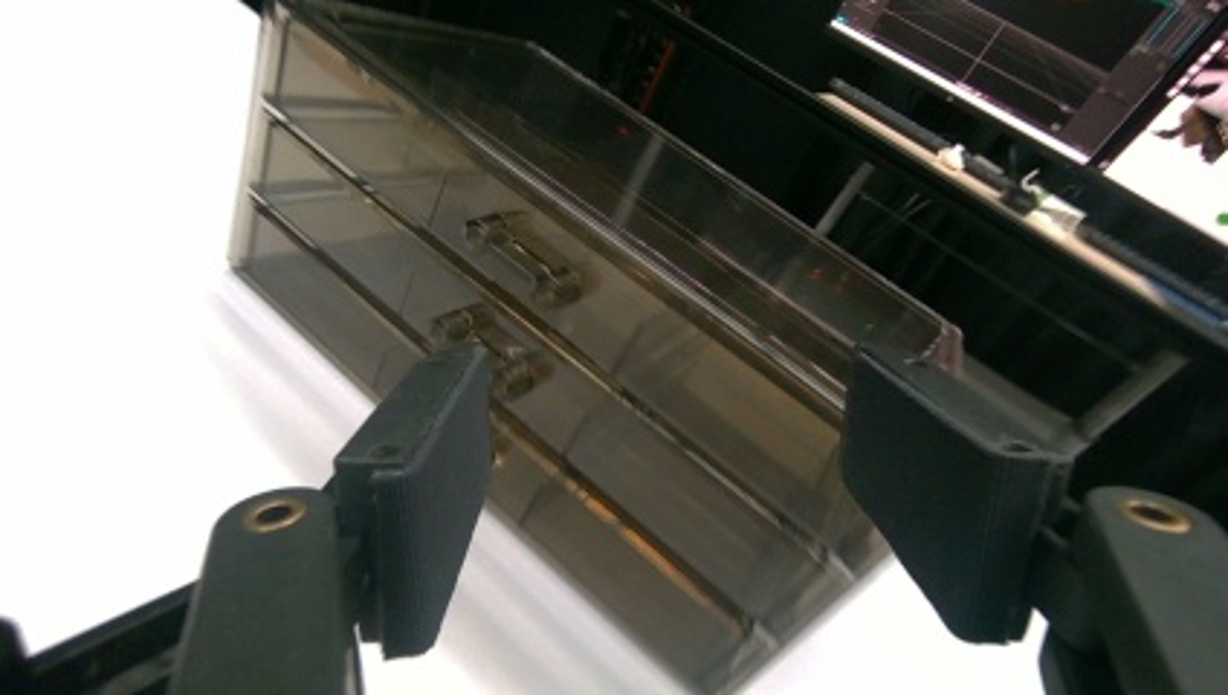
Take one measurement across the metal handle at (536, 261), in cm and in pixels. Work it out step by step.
Physical span ≈ 3.3 cm
Edges: (485, 218), (578, 297)
Span in the image = √((578 - 485)² + (297 - 218)²) = 122 px
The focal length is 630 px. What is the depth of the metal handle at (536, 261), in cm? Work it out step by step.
Depth = focal length · physical span / span in the image = 630 · 3.3 / 122 = 17.0 cm
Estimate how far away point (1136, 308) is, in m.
0.925
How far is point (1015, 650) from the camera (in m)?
0.280
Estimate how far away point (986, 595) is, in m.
0.071
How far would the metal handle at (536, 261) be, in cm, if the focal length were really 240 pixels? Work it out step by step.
Depth = focal length · physical span / span in the image = 240 · 3.3 / 122 = 6.5 cm
